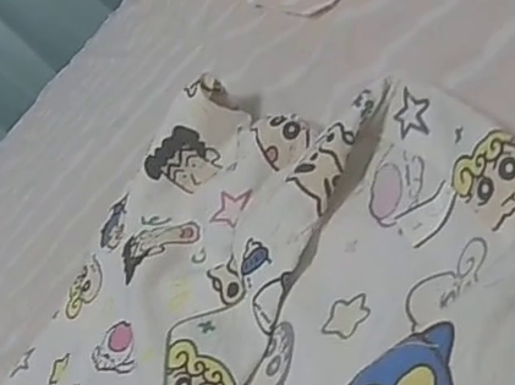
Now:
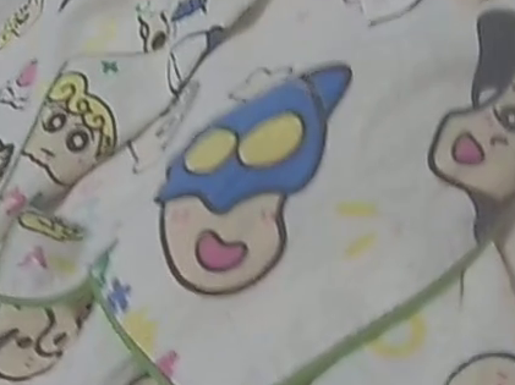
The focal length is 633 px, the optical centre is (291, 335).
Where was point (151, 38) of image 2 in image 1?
[226, 290]
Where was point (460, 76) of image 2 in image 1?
out of view
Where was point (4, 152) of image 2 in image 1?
out of view
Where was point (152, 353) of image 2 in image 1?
out of view
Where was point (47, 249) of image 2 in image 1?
out of view
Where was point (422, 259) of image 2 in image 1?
out of view
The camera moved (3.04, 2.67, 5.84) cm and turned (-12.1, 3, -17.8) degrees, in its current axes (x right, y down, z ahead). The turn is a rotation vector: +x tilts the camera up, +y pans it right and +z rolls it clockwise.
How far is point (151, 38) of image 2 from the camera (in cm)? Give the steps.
In image 1: (226, 290)
Lens distortion: too large to triangulate
Depth ≈ 25.7 cm
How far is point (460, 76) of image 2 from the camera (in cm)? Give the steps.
In image 1: out of view, so can't triangulate
Depth ≈ 12.8 cm
